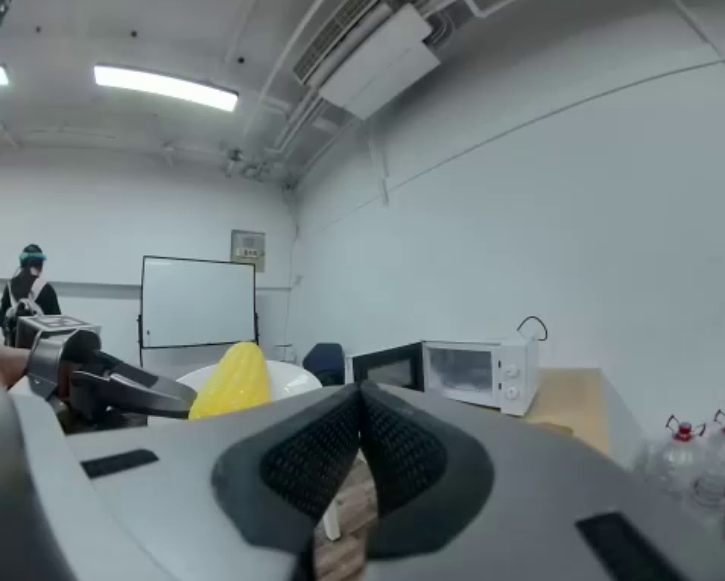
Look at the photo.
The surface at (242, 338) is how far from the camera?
222.7 cm
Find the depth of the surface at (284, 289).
284.1 cm
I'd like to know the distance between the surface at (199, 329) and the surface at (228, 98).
205.1 cm
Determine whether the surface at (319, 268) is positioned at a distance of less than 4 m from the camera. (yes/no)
Yes
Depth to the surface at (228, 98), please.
122.2 cm
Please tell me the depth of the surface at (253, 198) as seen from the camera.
264.9 cm
